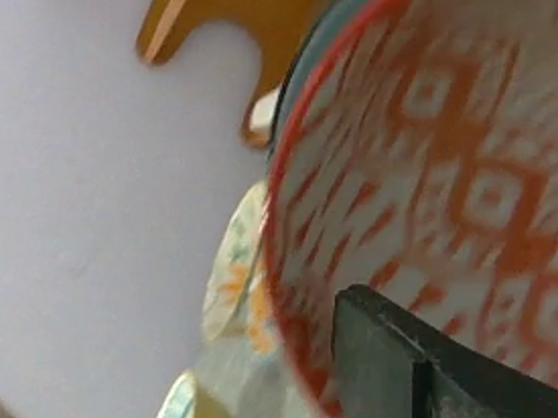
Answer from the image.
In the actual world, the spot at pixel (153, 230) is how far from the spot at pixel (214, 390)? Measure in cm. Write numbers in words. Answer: Twenty centimetres.
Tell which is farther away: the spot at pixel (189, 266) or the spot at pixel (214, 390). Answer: The spot at pixel (189, 266).
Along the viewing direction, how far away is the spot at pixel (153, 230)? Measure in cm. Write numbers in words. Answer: Eighty-five centimetres.
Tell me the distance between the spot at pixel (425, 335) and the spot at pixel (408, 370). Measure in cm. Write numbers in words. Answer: One centimetre.
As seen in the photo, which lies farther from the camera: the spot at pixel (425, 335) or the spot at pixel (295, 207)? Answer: The spot at pixel (295, 207).
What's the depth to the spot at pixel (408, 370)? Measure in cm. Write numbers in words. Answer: Eleven centimetres.
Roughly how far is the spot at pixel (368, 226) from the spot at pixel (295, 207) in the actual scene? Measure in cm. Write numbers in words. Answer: Two centimetres.
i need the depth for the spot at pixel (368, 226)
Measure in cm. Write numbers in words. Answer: Eighteen centimetres.
